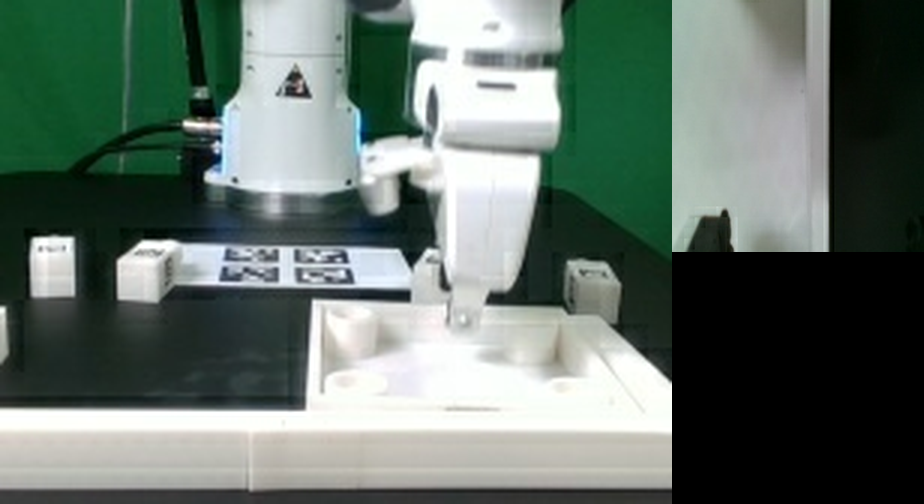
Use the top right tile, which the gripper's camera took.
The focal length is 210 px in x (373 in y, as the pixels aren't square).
**Answer this for the image: point 718,222 closer to the camera than point 894,90?
Options: No | Yes**
Yes

**How far away does point 858,95 sit from the point where this was shot?
Options: 6.5 centimeters | 9.8 centimeters**
9.8 centimeters

**Which object, point 801,12 or point 875,218, has more distance to the camera?
Options: point 875,218 | point 801,12**
point 875,218

**What distance separates the white panel at 732,118 from the camera?
Options: 9.8 centimeters | 16.4 centimeters | 5.9 centimeters**
9.8 centimeters

